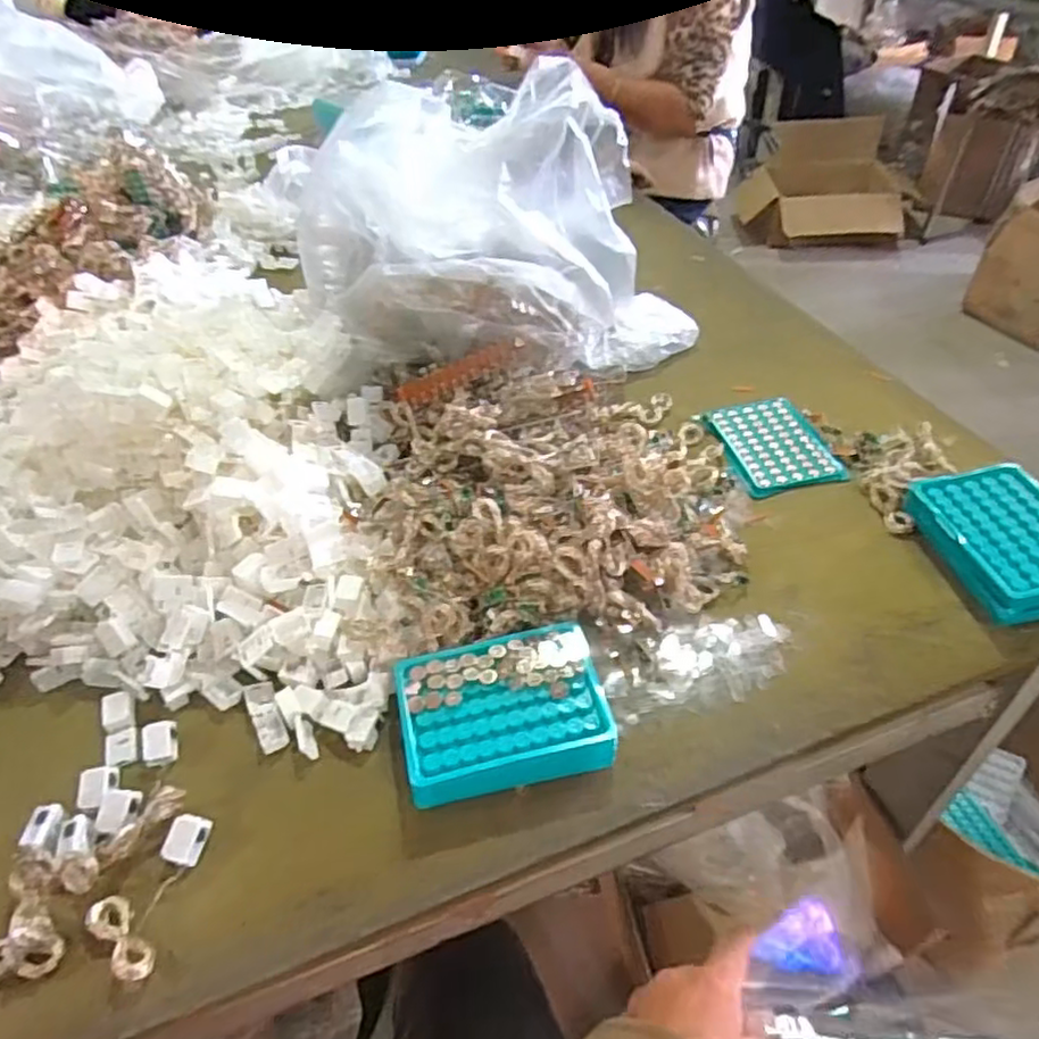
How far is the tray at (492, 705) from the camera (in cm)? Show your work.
Edges: (401, 745), (608, 699)
True size ~ 14.1 cm
Size in the image = sqrt((608 - 401)**2 + (745 - 699)**2) = 212 px
Focal length ~ 740 px
Distance from the camera = focal length * true size / size in the image = 740 * 14.1 / 212 = 49.2 cm
